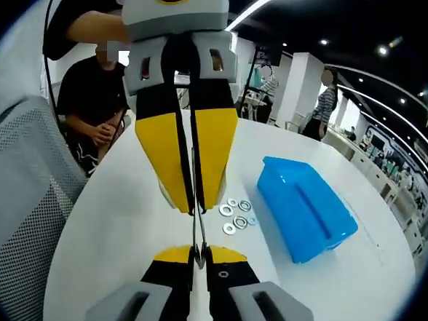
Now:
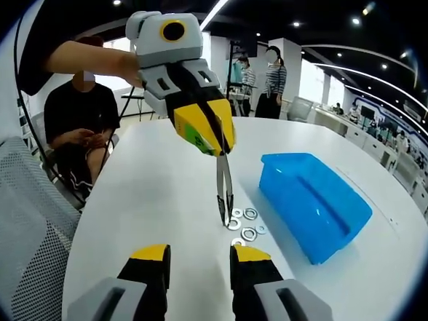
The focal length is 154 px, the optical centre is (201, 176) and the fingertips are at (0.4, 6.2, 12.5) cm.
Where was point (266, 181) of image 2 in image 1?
[264, 180]
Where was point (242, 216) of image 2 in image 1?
[237, 206]
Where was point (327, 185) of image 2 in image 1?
[320, 196]
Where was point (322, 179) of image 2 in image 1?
[317, 189]
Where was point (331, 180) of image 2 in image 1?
[325, 192]
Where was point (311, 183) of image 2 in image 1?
[305, 191]
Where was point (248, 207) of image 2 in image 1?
[243, 200]
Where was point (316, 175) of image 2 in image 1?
[311, 185]
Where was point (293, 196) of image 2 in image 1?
[286, 196]
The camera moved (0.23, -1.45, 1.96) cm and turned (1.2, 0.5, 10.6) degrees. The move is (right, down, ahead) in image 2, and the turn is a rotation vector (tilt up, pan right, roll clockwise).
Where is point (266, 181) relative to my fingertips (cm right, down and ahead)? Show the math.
Same point in image 1: (264, 180)
Lens distortion: small
Without the rotation = (264, 180) rotated by (-1.2, -0.5, -10.6) degrees = (262, 172)
Shift in y = 172 - 181 = -9 px, too small to triangulate
Depth ≈ 20.9 cm
Right of the camera ≈ 9.3 cm
Down from the camera ≈ 0.7 cm
From the fingertips = (right, down, depth) - fingertips = (9.3, 0.7, 20.9) - (0.4, 6.2, 12.5) = (8.9, -5.5, 8.4) cm
Would the fingertips close on that exact spot? no
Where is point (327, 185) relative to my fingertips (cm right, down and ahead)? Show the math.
Same point in image 1: (320, 196)
Lens distortion: too large to triangulate
Depth ≈ 19.2 cm
Right of the camera ≈ 20.9 cm
Down from the camera ≈ 1.4 cm
From the fingertips = (right, down, depth) - fingertips = (20.9, 1.4, 19.2) - (0.4, 6.2, 12.5) = (20.5, -4.8, 6.7) cm
Would the fingertips close on that exact spot? no
